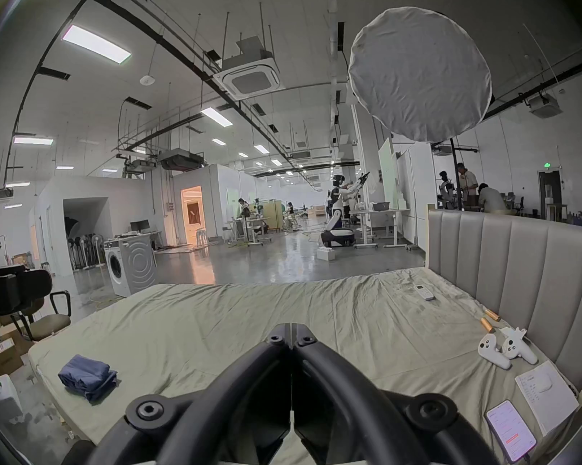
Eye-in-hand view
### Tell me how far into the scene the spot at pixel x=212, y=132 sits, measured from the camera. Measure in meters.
~7.094 m

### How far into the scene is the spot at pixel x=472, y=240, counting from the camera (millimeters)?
~613 mm

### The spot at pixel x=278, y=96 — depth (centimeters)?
~612.0 cm

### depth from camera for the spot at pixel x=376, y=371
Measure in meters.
~0.415 m

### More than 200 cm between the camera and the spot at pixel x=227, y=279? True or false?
true

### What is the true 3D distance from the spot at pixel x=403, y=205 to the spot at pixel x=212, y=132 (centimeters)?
~721.5 cm

